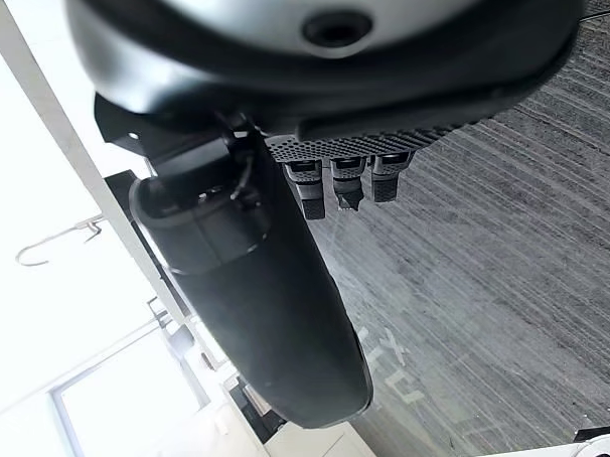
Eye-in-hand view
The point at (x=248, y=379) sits 8 centimeters from the camera.
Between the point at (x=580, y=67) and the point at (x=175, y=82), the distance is 72 centimeters.
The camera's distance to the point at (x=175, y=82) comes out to 5 centimeters.
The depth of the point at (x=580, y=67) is 51 centimeters.
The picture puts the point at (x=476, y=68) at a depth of 5 centimeters.
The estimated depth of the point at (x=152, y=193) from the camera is 6 centimeters.
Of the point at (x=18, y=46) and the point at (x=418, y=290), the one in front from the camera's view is the point at (x=18, y=46).
